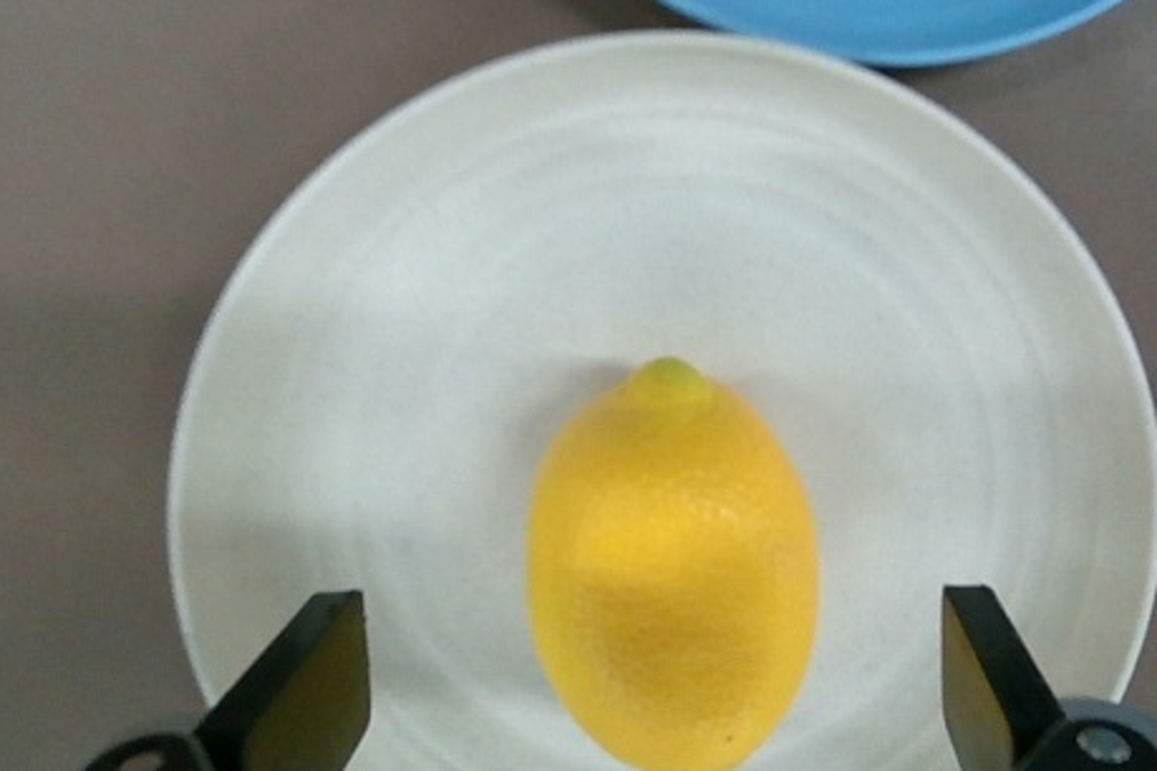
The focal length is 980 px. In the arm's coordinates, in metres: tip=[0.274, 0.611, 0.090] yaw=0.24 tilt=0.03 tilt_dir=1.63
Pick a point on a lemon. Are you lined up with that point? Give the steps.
Lemon: pixel (671, 570)
Going straight down, the gripper lands at: (661, 551)
Offset right in the image ≈ 0.001 m
Offset up in the image ≈ -0.003 m
Image right, in the arm's axes = (cos(yaw), sin(yaw)) = (cos(0.24), sin(0.24)) = (0.971, 0.238)
Image up, in the arm's axes = (-sin(yaw), cos(yaw)) = (-0.238, 0.971)
Move = offset right × image right + offset up × image up = 0.001 × (0.971, 0.238) + (-0.003) × (-0.238, 0.971) = (0.002, -0.003) m
Target = tip + move = (0.274, 0.611) + (0.002, -0.003) = (0.276, 0.608) m
Length of the move = √(0.002² + (-0.003)²) = 0.004 m
Lined up (within 0.02 m)? 0.004 < 0.02, so yes
